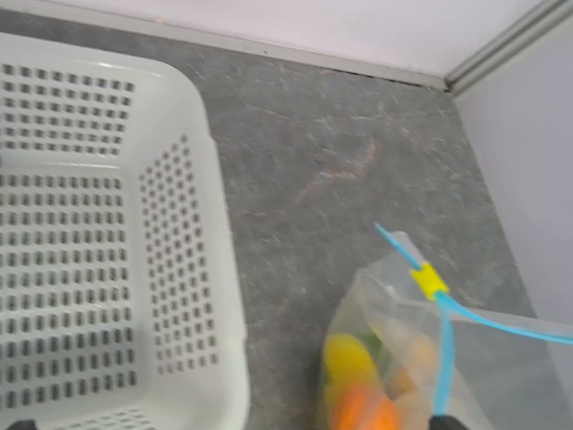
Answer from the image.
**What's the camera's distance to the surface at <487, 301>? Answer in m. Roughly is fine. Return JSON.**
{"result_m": 0.60}

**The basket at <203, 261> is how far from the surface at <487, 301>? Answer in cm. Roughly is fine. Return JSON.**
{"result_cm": 45}

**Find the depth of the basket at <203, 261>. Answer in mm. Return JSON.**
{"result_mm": 298}

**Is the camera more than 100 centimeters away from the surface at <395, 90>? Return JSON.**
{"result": false}

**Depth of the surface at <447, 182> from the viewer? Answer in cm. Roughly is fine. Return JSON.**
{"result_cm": 65}

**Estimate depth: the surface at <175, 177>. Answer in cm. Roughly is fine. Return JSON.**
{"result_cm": 32}

